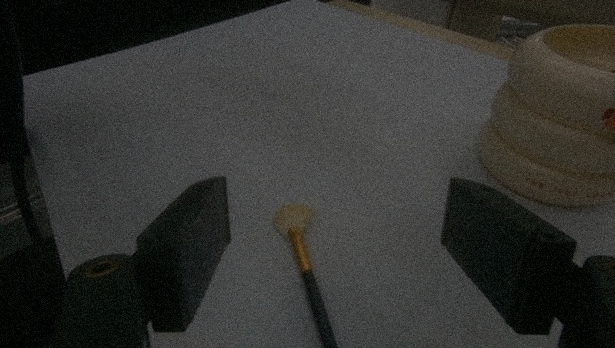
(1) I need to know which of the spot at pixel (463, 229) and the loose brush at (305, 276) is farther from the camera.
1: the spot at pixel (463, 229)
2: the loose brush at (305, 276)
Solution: 2
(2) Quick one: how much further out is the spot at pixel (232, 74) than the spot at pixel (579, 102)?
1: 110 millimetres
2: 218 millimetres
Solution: 2
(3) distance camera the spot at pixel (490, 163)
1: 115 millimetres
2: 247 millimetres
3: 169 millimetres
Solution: 2
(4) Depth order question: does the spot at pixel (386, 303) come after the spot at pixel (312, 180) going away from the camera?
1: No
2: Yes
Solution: 1
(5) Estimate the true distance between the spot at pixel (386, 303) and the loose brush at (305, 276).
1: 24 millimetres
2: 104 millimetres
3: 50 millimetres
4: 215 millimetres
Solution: 3
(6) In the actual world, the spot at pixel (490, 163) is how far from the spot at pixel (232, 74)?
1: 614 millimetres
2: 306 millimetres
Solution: 2
